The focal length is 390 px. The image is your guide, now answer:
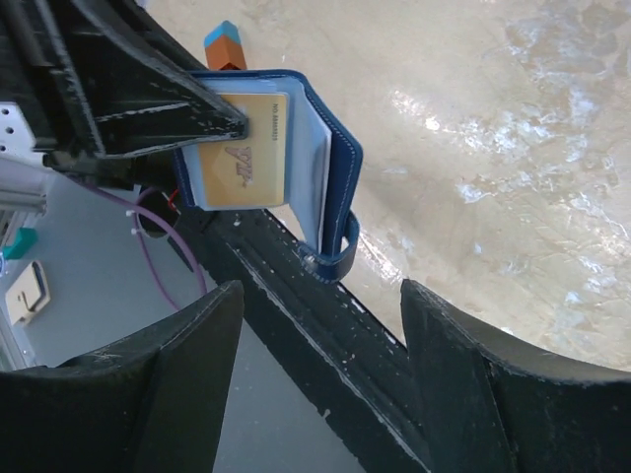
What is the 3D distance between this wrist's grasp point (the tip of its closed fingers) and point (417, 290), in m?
0.039

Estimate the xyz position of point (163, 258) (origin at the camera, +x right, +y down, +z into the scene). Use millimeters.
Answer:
(-213, 21, 514)

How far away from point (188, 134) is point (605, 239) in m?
0.293

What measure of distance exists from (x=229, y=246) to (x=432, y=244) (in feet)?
0.772

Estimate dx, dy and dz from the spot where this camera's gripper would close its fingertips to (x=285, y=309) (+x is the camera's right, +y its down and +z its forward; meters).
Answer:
(-0.039, 0.054, 0.263)

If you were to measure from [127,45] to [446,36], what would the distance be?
0.275 metres

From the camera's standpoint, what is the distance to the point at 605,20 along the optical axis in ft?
0.925

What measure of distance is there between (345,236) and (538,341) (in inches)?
7.57

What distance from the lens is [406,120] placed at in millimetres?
357

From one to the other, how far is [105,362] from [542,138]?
32.8 centimetres

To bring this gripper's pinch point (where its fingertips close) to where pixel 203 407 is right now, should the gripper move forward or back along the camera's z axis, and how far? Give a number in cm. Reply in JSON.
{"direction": "back", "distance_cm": 4.8}

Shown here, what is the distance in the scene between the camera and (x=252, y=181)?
10.11 inches

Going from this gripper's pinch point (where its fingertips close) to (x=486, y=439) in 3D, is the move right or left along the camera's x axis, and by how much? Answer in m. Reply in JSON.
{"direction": "right", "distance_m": 0.032}

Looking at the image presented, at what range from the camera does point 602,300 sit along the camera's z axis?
27.7 centimetres

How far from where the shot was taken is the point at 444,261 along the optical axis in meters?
0.336

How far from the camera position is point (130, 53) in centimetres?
17.6

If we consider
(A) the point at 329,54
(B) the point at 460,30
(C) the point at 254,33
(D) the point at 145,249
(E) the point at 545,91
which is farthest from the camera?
(D) the point at 145,249

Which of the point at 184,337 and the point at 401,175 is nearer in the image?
the point at 184,337

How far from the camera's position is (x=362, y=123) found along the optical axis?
380 mm

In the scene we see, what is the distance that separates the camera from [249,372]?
43.1 centimetres

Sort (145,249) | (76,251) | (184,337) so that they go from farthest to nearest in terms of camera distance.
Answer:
(76,251)
(145,249)
(184,337)

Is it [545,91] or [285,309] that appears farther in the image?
[285,309]

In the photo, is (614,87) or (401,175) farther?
(401,175)

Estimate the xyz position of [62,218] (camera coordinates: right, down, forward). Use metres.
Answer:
(-0.442, -0.041, 0.651)

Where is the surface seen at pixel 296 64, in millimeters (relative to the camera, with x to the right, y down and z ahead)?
(-30, -195, 423)

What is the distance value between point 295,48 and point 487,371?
0.430 meters

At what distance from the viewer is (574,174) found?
28.8cm
